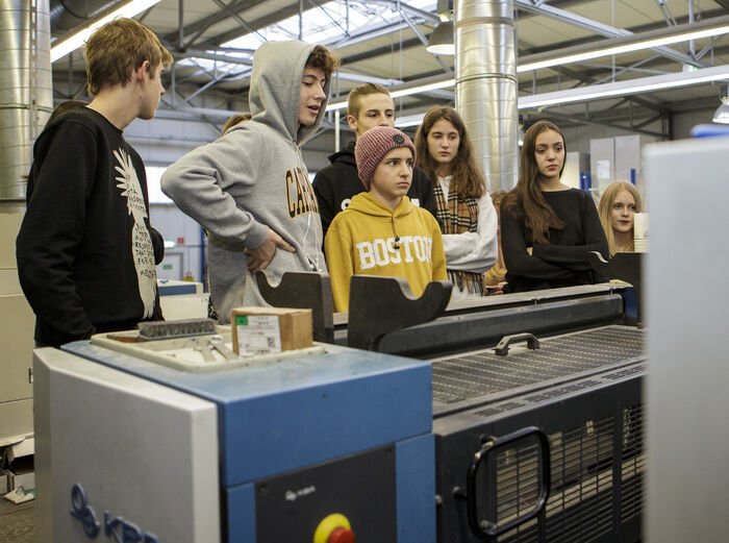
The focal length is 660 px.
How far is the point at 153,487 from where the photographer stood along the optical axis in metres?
0.65

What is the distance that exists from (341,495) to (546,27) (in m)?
8.01

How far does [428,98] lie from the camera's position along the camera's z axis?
451 inches

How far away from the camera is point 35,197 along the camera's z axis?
3.88 ft

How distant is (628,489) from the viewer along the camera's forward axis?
104 cm

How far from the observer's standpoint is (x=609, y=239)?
2.82 metres

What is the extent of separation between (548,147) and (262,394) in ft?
5.87

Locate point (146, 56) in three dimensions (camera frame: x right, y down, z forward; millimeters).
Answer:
(-460, -453, 1388)

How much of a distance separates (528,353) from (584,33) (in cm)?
773

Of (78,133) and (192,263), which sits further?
(192,263)

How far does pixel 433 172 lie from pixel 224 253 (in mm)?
1001

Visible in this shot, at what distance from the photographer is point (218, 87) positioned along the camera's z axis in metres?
11.0

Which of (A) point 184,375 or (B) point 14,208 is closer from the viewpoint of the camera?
(A) point 184,375

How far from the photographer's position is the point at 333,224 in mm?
1732

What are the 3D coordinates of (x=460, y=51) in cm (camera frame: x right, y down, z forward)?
(59, -135, 404)

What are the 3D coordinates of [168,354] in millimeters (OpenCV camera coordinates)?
(-240, 102, 803)

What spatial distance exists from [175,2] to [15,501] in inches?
234

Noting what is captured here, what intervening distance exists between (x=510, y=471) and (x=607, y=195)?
7.34 feet

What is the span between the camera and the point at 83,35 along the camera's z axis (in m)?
4.22

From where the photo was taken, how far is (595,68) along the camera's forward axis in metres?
9.65

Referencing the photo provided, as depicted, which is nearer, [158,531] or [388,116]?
[158,531]

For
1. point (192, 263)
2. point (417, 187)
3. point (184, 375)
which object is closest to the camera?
point (184, 375)

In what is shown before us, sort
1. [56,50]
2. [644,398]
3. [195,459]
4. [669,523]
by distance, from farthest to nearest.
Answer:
[56,50] > [644,398] > [195,459] > [669,523]
